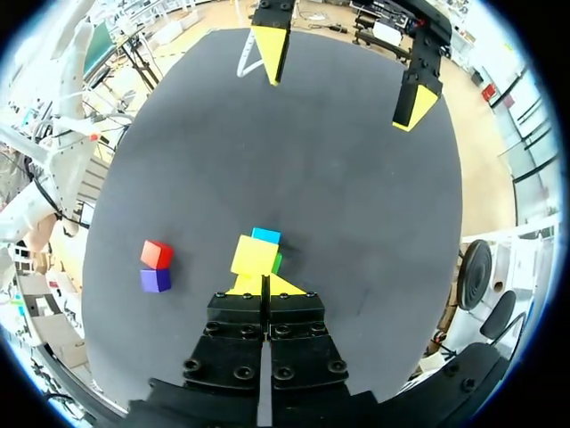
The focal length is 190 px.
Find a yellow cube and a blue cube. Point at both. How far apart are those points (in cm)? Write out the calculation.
Yellow cube: pixel (254, 258), depth ≈ 13.7 cm
Blue cube: pixel (272, 236), depth ≈ 19.8 cm
Difference in the image plane ≈ 1.5 cm
Depth difference = 19.8 - 13.7 = 6.1 cm
Total distance = sqrt(difference in the image plane^2 + depth difference^2) = sqrt(1.5^2 + 6.1^2) = 6.3 cm
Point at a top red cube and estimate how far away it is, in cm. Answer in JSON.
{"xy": [157, 254], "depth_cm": 20.0}
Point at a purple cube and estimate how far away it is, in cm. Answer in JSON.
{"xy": [155, 281], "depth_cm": 19.3}
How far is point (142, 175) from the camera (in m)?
0.26
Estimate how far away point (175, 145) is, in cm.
26.4
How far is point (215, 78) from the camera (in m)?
0.29
